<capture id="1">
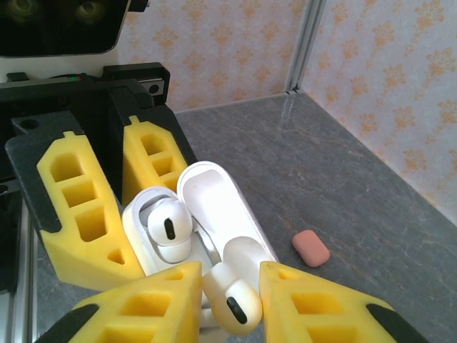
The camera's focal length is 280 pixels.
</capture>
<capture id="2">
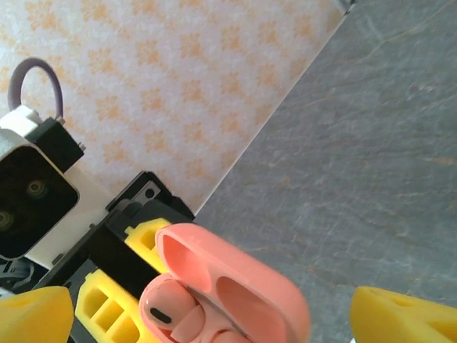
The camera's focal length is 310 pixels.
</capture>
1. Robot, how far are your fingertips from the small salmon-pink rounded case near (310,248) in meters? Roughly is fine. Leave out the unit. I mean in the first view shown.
0.39
